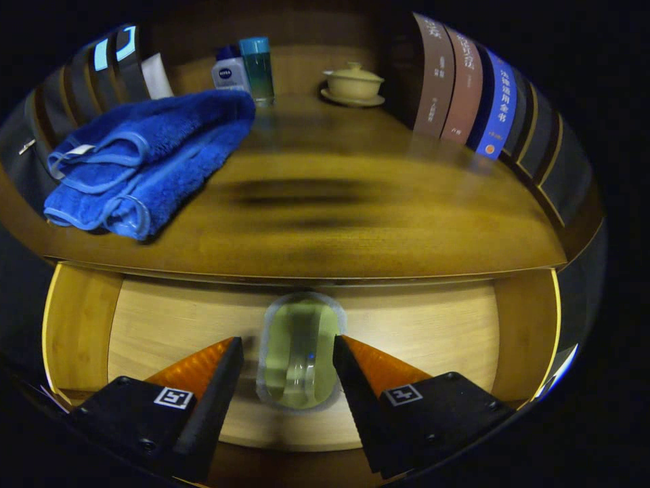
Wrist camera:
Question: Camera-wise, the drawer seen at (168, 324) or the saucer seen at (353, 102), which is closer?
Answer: the drawer

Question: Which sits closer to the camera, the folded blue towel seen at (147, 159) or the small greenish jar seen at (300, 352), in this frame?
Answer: the folded blue towel

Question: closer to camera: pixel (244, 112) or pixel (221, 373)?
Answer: pixel (221, 373)

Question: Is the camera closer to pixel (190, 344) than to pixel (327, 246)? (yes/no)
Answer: no

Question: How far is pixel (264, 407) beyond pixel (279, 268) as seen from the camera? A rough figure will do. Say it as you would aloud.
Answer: four centimetres

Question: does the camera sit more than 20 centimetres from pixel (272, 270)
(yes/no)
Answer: no

